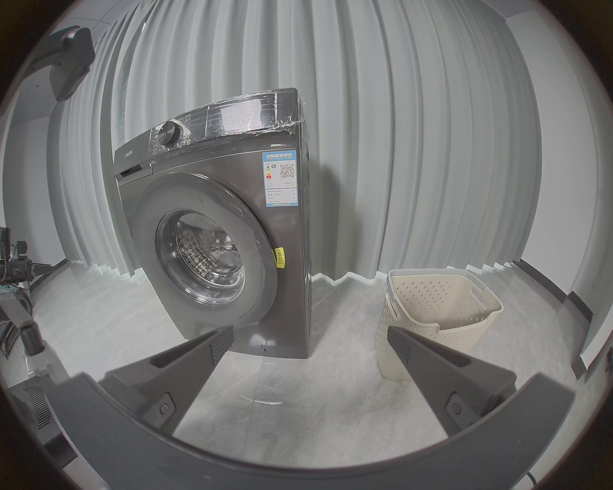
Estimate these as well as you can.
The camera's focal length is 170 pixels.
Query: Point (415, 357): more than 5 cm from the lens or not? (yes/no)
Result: Yes.
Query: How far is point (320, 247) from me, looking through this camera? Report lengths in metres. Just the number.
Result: 0.927
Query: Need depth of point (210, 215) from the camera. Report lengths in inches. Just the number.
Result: 13.7
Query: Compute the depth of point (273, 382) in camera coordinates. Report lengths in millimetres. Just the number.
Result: 496
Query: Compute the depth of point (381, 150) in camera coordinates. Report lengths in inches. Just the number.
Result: 27.4
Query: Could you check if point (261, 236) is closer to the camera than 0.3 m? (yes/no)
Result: No.
